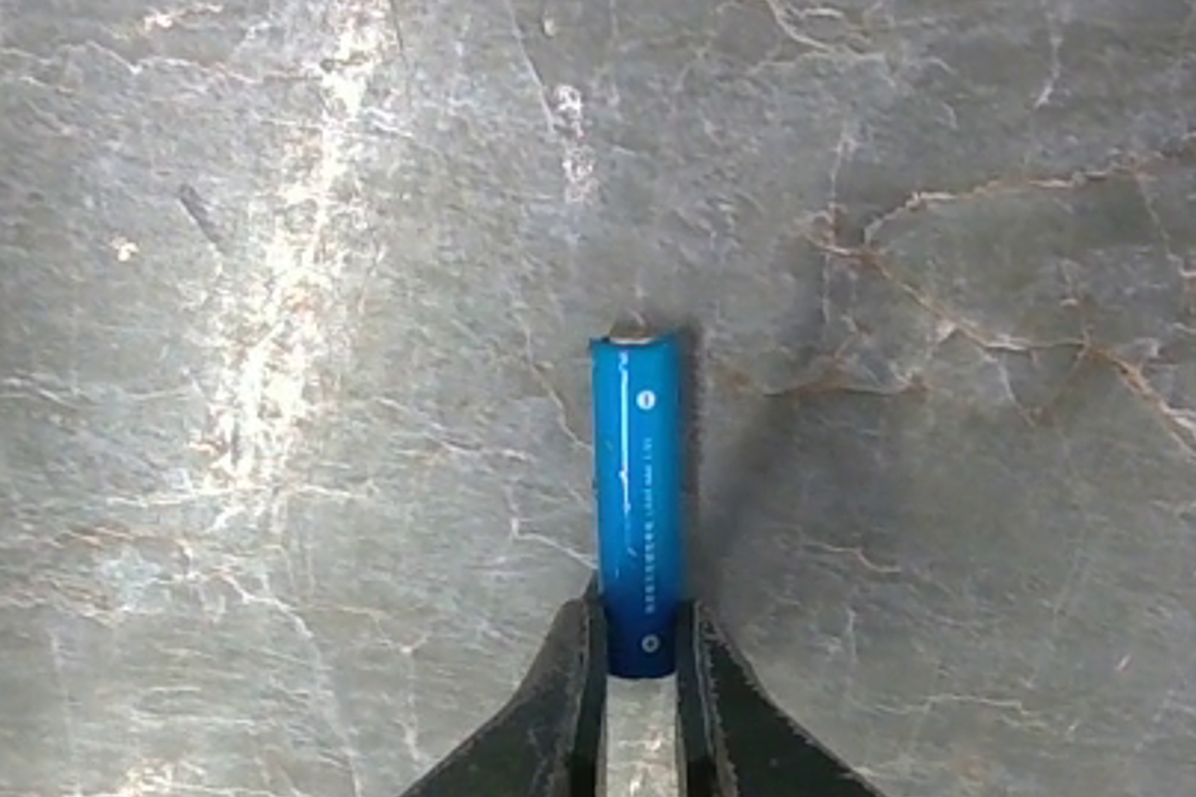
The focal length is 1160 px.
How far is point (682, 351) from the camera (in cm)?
14.1
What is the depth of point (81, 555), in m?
0.155
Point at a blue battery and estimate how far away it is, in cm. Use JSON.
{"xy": [637, 490], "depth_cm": 14.1}
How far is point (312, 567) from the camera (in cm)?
15.3
